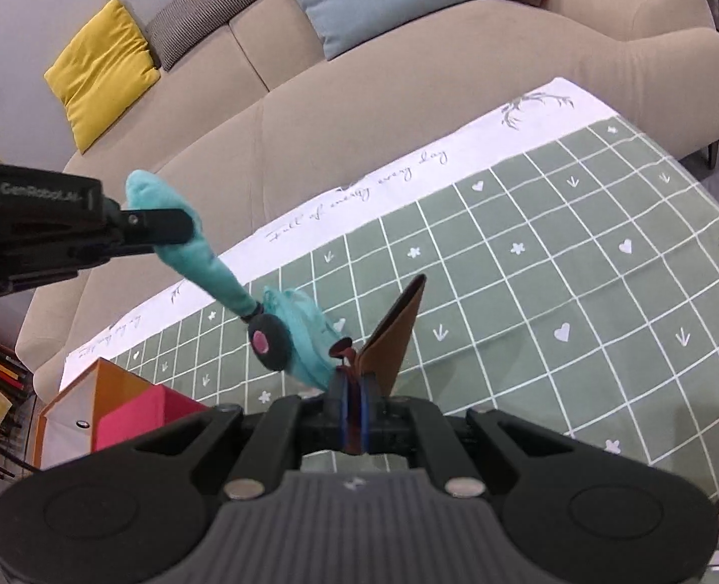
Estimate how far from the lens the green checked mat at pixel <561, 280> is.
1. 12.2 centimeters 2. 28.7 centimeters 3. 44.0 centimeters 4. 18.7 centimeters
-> 2
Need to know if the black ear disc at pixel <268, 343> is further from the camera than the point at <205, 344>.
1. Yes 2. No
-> 2
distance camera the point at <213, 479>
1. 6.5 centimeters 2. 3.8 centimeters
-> 1
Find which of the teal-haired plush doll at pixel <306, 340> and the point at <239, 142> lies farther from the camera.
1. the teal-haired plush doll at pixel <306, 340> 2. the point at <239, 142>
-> 2
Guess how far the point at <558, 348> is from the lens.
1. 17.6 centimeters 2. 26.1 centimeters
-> 2
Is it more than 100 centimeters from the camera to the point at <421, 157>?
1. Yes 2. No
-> 2
